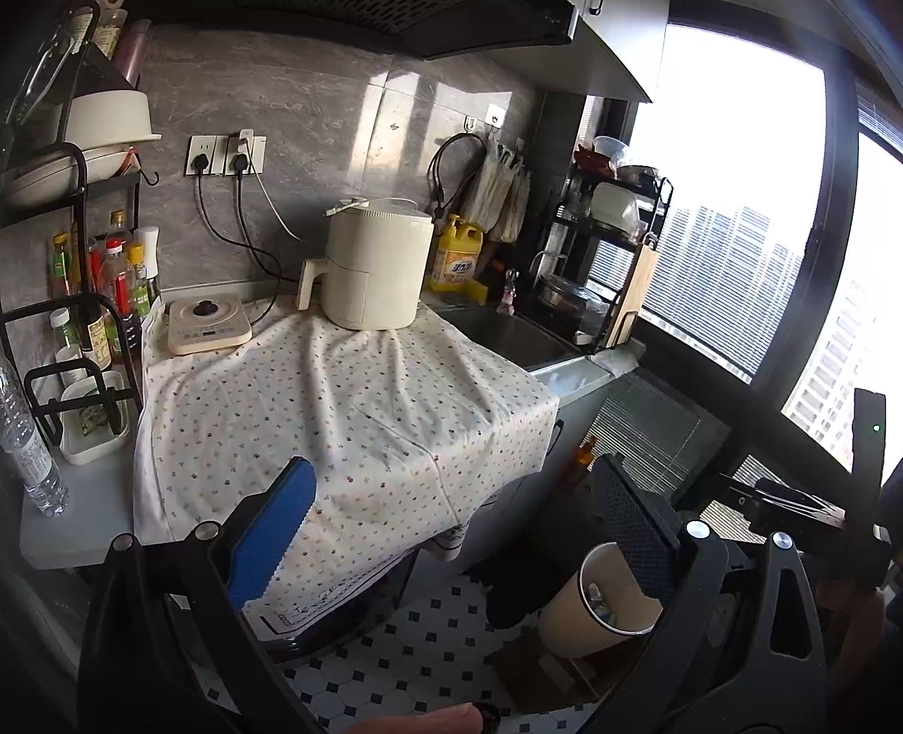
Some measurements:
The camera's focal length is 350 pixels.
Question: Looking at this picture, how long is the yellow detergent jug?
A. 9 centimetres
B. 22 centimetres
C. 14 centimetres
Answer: B

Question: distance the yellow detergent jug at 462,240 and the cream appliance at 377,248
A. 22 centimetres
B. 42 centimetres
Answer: B

